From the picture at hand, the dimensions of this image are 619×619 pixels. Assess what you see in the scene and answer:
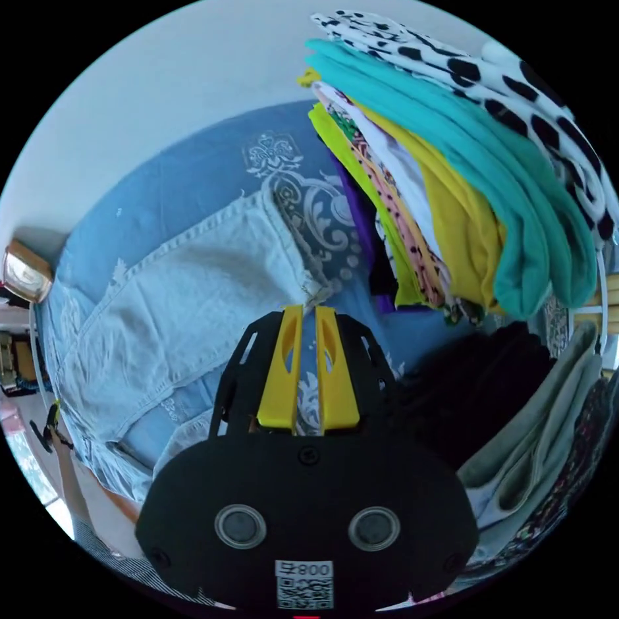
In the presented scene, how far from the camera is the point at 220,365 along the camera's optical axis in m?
0.237

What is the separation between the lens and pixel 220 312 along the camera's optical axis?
0.237 m

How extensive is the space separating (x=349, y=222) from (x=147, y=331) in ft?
1.193

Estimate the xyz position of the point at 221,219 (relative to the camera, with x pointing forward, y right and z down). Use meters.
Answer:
(0.238, -0.130, -0.133)

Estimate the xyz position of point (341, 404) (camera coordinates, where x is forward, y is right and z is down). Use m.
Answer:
(0.063, 0.012, 0.036)

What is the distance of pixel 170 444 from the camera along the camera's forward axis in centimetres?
21.3

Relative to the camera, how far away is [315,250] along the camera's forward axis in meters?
0.250

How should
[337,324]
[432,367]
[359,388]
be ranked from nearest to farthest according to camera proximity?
[359,388] → [337,324] → [432,367]

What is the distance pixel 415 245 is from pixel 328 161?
228mm

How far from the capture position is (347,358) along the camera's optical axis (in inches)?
3.20

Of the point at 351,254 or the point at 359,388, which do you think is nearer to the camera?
the point at 359,388

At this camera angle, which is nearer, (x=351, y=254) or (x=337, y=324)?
(x=337, y=324)

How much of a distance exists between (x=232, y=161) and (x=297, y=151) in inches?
4.43

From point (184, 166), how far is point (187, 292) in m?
0.245

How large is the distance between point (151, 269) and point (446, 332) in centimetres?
49.0

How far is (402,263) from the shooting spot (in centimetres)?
16.1

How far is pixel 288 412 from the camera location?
0.197ft

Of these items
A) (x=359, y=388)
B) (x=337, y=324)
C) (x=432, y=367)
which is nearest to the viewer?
(x=359, y=388)

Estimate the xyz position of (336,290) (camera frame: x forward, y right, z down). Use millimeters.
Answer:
(249, 37, -26)

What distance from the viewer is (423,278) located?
14.9 cm

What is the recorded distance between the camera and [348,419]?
5.8 cm

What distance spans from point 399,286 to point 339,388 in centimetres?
12.9
